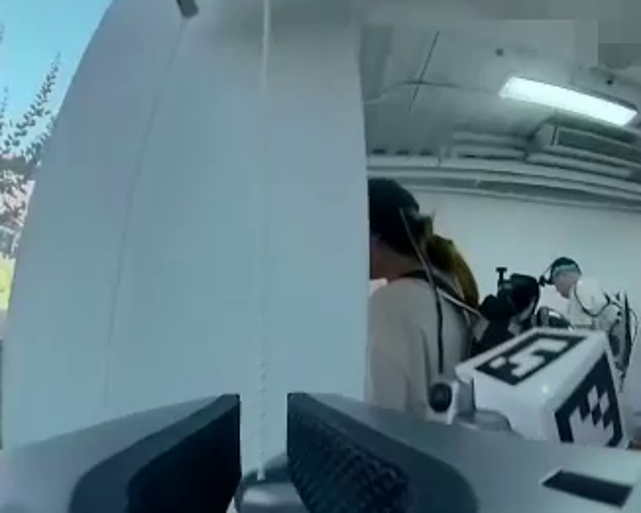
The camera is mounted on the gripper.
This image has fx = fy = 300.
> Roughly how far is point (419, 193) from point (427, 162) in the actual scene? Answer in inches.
17.4 in
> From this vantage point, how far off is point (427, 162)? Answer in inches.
90.3 in or so.
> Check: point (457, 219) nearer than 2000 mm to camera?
no
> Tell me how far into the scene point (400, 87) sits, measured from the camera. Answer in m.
It's about 1.899 m away.
